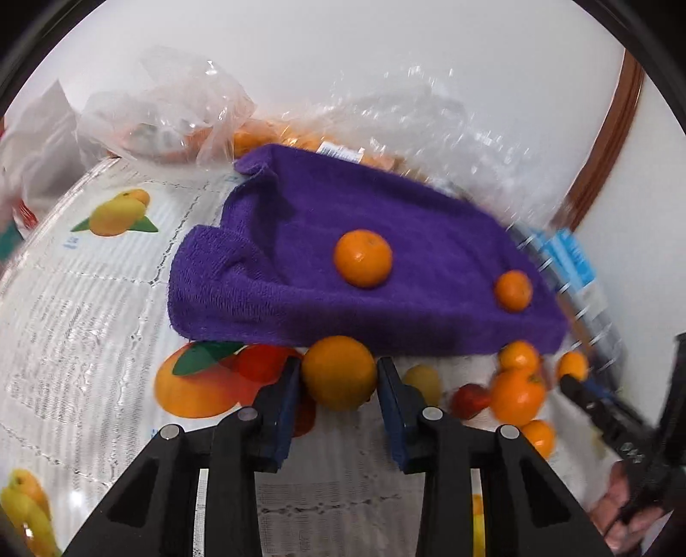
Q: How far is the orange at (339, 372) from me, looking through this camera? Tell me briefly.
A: From the lens, the orange at (339, 372) is about 103 mm away.
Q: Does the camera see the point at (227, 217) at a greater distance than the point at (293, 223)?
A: no
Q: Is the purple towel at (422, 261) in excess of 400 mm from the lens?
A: no
